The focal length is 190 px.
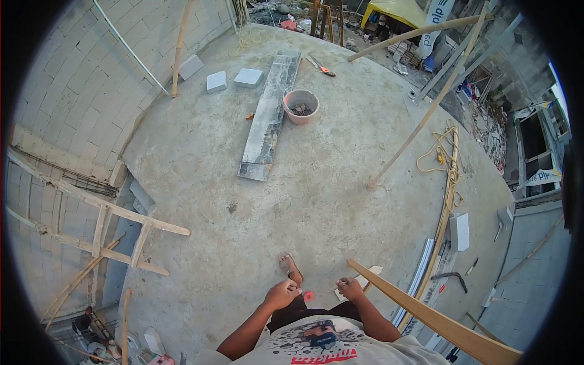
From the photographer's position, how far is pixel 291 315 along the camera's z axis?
1.926ft

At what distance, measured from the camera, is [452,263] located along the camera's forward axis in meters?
1.109

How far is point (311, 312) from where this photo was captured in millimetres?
574

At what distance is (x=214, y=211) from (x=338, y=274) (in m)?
1.067

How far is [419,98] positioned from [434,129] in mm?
375

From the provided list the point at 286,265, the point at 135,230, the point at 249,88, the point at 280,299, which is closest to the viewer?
the point at 280,299

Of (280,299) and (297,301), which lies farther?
(297,301)

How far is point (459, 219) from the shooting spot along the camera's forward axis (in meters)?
1.067

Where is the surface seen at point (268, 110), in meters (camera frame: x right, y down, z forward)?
(-0.186, -0.619, 1.424)

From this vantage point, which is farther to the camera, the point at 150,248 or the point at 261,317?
the point at 150,248

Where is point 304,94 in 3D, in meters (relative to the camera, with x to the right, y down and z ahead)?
(0.107, -0.720, 1.339)

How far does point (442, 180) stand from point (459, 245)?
625 mm

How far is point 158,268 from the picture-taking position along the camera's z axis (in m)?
1.247

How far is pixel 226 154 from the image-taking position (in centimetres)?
146.6

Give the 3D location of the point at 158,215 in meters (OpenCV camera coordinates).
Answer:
(-1.189, 0.266, 1.357)

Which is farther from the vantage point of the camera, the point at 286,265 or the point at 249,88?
the point at 249,88

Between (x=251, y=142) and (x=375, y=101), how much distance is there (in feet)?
3.893

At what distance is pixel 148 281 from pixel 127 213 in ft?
2.901

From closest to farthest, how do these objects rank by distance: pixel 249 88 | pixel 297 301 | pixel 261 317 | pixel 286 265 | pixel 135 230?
pixel 261 317
pixel 297 301
pixel 286 265
pixel 249 88
pixel 135 230

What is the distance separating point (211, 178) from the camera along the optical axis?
55.93 inches

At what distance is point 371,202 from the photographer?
52.96 inches

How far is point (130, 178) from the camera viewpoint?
1.571 metres

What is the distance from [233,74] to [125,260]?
193.1cm
